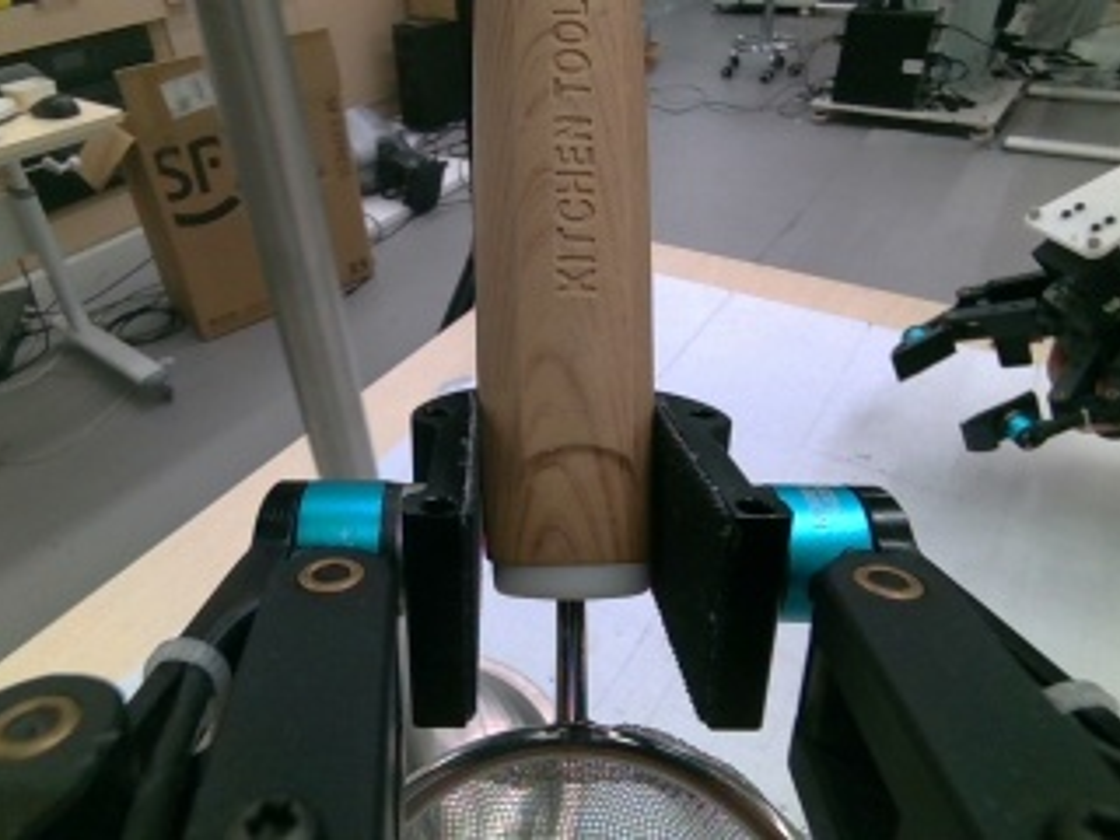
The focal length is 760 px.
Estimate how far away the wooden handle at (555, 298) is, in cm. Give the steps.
Physical size ≈ 2.1 cm
Endpoints: (481, 301), (649, 296)
Size in pixels = sqrt((649 - 481)^2 + (301 - 296)^2) = 168 px
Depth = focal length * physical size / size in pixels = 760 * 2.1 / 168 = 9.5 cm
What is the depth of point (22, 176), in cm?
165.4
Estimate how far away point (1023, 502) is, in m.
0.485
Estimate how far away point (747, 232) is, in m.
2.337
